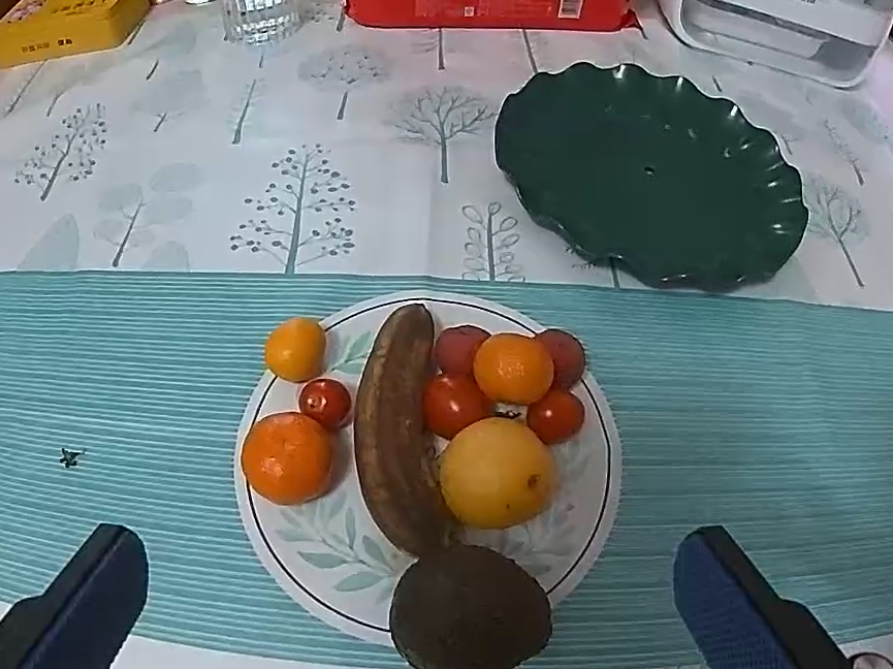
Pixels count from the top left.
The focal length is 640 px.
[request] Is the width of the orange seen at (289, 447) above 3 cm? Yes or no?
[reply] Yes
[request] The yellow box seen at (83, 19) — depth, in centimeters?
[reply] 55 cm
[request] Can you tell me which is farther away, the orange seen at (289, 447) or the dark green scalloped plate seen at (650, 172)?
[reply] The dark green scalloped plate
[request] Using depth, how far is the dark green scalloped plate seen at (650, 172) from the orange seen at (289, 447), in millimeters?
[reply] 331 mm
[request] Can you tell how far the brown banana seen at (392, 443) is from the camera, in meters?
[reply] 0.30 m
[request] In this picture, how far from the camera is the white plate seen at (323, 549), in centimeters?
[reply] 30 cm
